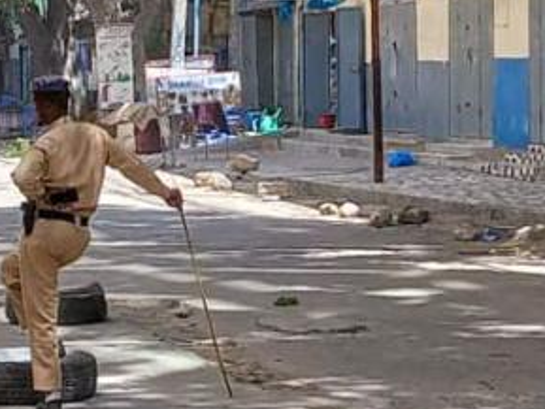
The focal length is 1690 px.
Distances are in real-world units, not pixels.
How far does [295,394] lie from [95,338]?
2411mm

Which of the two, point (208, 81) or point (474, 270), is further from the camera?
point (208, 81)

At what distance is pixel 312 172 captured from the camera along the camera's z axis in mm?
28428

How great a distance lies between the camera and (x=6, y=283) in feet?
29.5

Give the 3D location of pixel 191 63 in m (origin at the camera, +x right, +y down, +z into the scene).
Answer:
(-1.74, -3.03, 36.15)

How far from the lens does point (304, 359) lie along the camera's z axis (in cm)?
1062

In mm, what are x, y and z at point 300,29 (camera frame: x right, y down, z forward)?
(656, -4072, 39126)

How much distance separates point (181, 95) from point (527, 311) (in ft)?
69.3

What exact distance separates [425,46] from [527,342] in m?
21.3

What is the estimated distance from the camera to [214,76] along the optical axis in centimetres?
3315

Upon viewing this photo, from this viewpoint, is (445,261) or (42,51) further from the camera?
(42,51)

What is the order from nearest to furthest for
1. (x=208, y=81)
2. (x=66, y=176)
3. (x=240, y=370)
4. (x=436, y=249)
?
1. (x=66, y=176)
2. (x=240, y=370)
3. (x=436, y=249)
4. (x=208, y=81)

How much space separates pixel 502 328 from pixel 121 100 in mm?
25698

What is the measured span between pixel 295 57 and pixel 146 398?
30.8 m

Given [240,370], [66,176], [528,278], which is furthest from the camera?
[528,278]

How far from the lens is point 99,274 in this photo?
1530 cm

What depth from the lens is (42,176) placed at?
8408 mm

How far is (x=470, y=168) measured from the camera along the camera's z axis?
26906mm

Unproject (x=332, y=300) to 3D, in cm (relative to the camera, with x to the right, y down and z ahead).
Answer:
(47, 76, 1332)

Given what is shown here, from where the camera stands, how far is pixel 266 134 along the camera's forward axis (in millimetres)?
36886

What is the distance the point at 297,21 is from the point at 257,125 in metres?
2.65

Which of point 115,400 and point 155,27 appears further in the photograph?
point 155,27

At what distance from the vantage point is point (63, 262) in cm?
859
